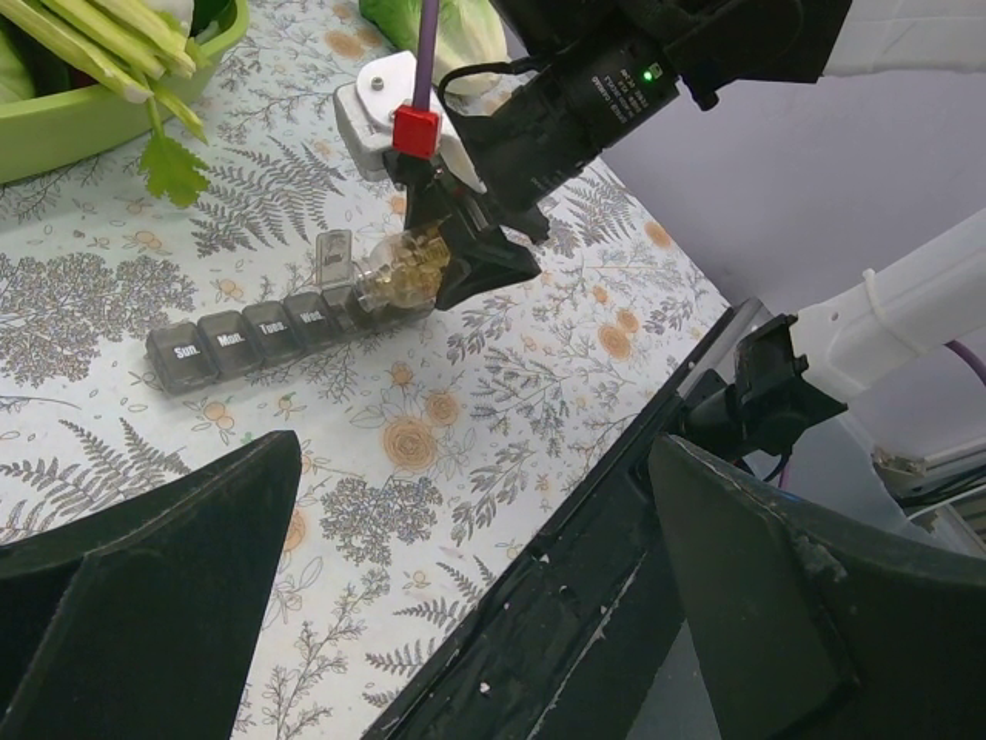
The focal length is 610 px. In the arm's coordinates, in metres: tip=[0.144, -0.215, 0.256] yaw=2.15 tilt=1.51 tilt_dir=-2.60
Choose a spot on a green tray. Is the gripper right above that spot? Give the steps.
Green tray: pixel (50, 131)
Where the gripper would land: (250, 636)
Error right in the picture ≈ -0.178 m
Error up in the picture ≈ 0.234 m
Picture right, in the arm's axes = (cos(yaw), sin(yaw)) = (cos(2.15), sin(2.15)) = (-0.547, 0.837)
Picture up, in the arm's axes = (-sin(yaw), cos(yaw)) = (-0.837, -0.547)
Move = error right × picture right + error up × picture up = -0.178 × (-0.547, 0.837) + 0.234 × (-0.837, -0.547) = (-0.098, -0.277) m
Goal = tip + move = (0.144, -0.215) + (-0.098, -0.277) = (0.046, -0.492) m
Length of the move = √((-0.098)² + (-0.277)²) = 0.294 m
Lined up (within 0.02 m)? 0.294 ≥ 0.02, so no
